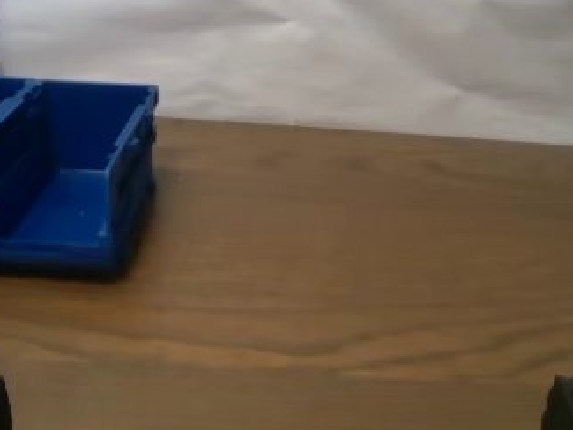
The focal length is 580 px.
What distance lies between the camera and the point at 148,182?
0.456 meters

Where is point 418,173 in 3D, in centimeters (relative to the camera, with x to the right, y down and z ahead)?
(11.9, -3.8, 52.1)

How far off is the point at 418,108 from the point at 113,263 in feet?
1.169

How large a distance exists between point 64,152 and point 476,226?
341mm

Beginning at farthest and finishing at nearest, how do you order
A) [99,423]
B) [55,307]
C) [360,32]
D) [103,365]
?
[360,32], [55,307], [103,365], [99,423]

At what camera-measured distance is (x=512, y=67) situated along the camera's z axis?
1.827 feet

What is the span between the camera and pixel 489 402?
0.301m

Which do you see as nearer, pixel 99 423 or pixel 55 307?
pixel 99 423

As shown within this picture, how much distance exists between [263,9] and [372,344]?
1.112 ft

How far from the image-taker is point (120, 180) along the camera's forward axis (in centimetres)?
36.7

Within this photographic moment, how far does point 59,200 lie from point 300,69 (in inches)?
10.16

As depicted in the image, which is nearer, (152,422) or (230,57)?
(152,422)

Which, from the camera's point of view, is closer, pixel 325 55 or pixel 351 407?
pixel 351 407

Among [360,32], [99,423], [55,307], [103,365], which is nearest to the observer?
[99,423]

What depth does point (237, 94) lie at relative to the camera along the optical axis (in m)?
0.577

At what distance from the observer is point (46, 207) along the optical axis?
43.9cm

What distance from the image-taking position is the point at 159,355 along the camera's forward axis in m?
0.319

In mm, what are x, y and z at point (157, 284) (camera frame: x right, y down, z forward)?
(-82, 44, 371)

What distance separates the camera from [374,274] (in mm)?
391

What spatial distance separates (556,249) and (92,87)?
1.235 ft

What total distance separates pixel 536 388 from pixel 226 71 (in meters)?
0.395

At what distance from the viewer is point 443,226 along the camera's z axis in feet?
1.466

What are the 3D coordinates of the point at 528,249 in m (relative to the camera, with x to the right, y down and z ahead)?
(0.178, 0.025, 0.426)
